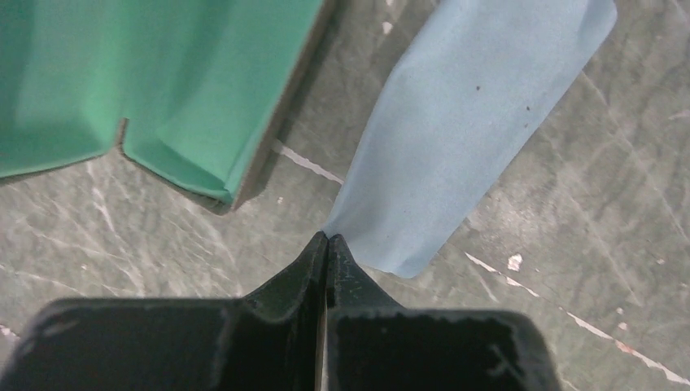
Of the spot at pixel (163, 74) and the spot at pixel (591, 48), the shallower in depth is the spot at pixel (591, 48).
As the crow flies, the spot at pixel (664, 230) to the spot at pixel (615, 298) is 1.5 inches.
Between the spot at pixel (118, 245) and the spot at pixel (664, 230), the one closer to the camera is the spot at pixel (664, 230).
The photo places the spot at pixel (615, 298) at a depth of 6.4 inches.
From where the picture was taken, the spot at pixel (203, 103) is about 6.6 inches away.
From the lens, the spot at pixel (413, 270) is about 6.8 inches away.
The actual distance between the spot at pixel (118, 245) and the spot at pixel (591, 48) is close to 10.1 inches.
